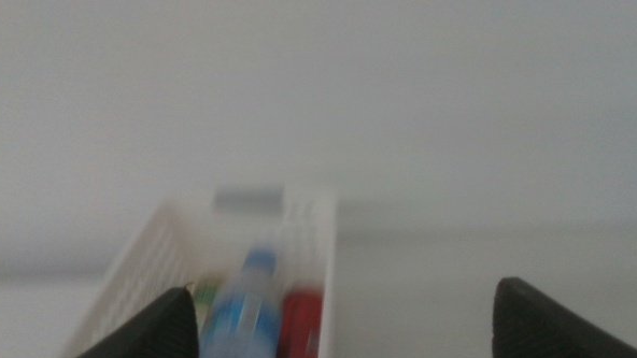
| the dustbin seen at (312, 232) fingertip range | 39.1 centimeters |
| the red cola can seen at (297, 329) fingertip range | 33.6 centimeters |
